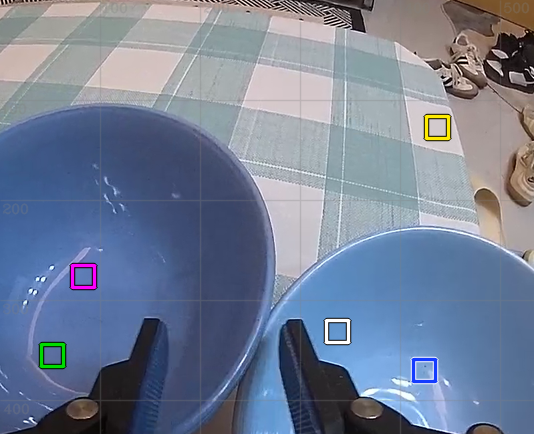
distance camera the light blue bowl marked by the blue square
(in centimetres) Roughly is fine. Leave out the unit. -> 21
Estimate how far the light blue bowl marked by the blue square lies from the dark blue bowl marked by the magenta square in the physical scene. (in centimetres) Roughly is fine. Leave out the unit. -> 20
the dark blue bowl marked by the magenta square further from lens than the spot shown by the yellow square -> no
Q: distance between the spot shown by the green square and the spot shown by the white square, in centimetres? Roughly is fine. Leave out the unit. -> 15
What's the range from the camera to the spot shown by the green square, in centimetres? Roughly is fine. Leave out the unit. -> 19
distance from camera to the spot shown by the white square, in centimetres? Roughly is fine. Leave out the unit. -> 19
